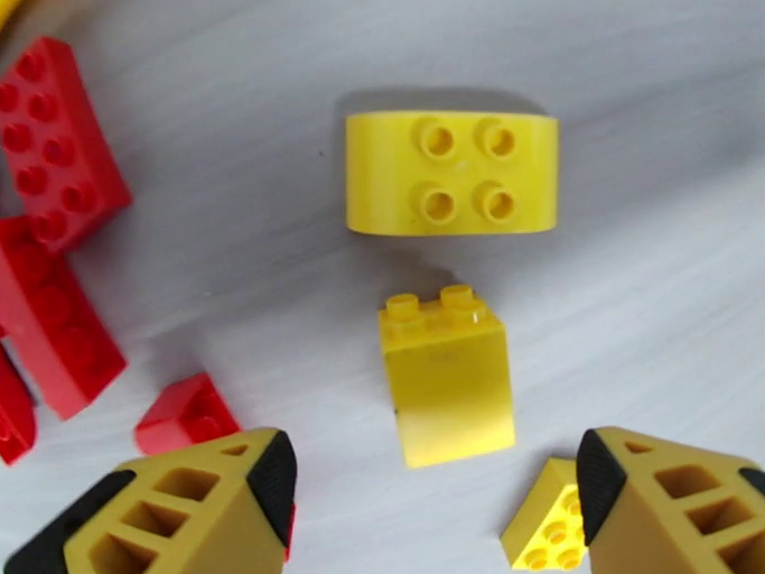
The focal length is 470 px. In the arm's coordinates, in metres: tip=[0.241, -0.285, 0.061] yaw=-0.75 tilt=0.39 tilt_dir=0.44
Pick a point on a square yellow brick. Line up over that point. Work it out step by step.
Square yellow brick: pixel (445, 345)
Going straight down, the gripper lands at: (416, 414)
Gap right in the image ≈ 0.007 m
Gap up in the image ≈ 0.019 m
Image right, in the arm's axes = (cos(yaw), sin(yaw)) = (cos(-0.75), sin(-0.75)) = (0.732, -0.682)
Image up, in the arm's axes = (-sin(yaw), cos(yaw)) = (0.682, 0.732)
Move = gap right × image right + gap up × image up = 0.007 × (0.732, -0.682) + 0.019 × (0.682, 0.732) = (0.018, 0.009) m
Target = tip + move = (0.241, -0.285) + (0.018, 0.009) = (0.259, -0.276) m
Distance to move = √(0.018² + 0.009²) = 0.02012 m
Lined up already (within 0.02 m)? 0.02012 ≥ 0.02, so no
